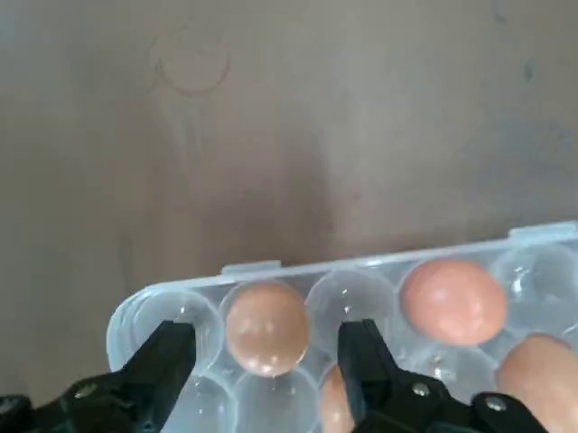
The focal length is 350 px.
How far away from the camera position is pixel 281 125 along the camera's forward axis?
0.662 feet

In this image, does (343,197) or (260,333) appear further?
(343,197)

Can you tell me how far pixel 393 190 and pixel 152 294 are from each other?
0.145 meters

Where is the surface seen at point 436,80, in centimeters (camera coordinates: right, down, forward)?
(8.1, -7.8, 19.4)

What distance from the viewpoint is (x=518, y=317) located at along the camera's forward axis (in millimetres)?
186

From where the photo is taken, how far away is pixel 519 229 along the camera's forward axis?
0.168m

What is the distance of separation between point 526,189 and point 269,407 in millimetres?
194

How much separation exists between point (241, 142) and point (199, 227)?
2.24 inches

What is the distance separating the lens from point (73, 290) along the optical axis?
220 millimetres

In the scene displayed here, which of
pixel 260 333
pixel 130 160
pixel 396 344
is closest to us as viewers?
pixel 260 333

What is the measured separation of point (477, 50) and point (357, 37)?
0.067 metres

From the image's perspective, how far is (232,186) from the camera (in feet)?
0.679

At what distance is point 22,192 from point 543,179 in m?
0.311

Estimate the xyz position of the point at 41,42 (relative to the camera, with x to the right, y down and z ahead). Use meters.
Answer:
(-0.148, -0.105, 0.205)

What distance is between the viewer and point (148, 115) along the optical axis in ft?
0.675

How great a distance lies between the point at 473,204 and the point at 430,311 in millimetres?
75

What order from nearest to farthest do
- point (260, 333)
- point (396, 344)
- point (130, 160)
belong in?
point (260, 333) → point (396, 344) → point (130, 160)

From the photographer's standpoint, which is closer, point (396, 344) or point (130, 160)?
point (396, 344)

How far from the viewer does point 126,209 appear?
21.2cm

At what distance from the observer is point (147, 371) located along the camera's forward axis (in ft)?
0.333

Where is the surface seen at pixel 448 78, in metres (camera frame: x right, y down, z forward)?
(0.088, -0.079, 0.194)

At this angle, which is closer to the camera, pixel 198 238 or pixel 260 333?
pixel 260 333

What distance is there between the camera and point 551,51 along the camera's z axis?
0.189m
